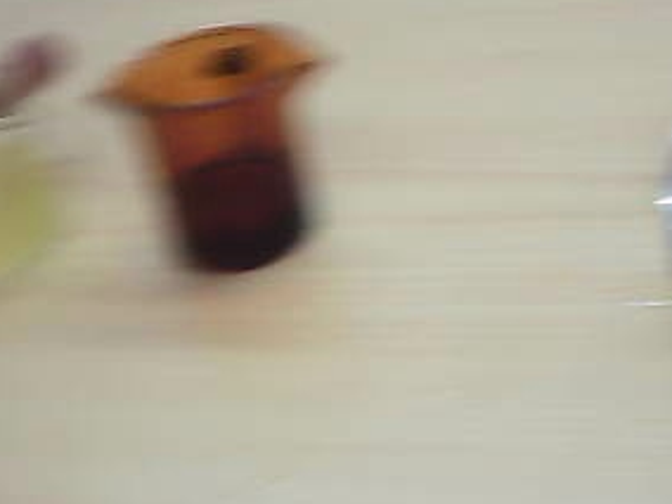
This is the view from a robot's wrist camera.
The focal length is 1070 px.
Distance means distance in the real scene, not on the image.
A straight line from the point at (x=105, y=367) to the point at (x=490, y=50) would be 8.7 in long.
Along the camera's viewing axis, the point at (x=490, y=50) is 17.8 in out.
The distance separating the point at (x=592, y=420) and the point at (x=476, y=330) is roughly 1.9 in.
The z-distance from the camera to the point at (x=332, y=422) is 11.3 in.
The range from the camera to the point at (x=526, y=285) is 12.6 in.
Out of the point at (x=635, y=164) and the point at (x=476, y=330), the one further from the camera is the point at (x=635, y=164).
